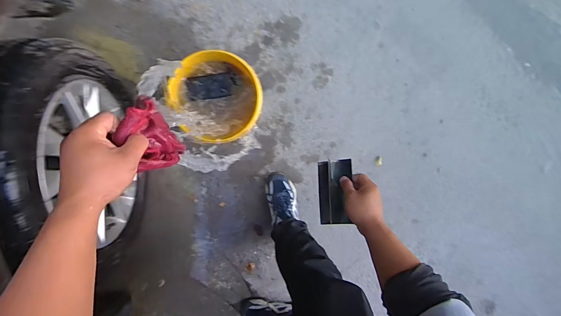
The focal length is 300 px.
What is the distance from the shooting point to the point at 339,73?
1.117m

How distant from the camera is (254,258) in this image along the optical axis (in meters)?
1.185

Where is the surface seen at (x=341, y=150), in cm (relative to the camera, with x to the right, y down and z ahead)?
(23.2, -3.0, 115.3)

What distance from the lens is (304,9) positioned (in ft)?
3.546

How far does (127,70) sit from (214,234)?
0.682 meters

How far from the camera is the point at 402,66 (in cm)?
112.8

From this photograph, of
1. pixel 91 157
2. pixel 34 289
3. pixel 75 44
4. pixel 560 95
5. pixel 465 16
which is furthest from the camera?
pixel 560 95

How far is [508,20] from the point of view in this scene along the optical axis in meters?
1.098

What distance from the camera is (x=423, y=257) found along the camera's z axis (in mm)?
1220

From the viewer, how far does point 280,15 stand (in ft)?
3.569

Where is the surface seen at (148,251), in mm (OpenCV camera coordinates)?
(-498, 353, 1144)

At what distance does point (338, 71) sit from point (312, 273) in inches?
28.79

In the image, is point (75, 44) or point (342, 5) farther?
point (342, 5)

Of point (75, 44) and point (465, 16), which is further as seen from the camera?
point (465, 16)

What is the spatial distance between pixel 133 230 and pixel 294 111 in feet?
2.252

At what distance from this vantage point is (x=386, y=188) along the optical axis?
47.42 inches

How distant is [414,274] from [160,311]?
1.066 m

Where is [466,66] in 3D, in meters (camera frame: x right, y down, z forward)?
(0.701, -0.344, 1.138)

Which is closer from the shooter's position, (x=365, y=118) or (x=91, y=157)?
(x=91, y=157)

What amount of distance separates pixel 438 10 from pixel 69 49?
1148 millimetres

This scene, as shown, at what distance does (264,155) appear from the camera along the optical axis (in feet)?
3.804

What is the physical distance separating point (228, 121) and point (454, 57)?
87.0 centimetres

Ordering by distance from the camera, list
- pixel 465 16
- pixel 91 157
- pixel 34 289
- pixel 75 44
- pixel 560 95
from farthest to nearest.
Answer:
1. pixel 560 95
2. pixel 465 16
3. pixel 75 44
4. pixel 91 157
5. pixel 34 289
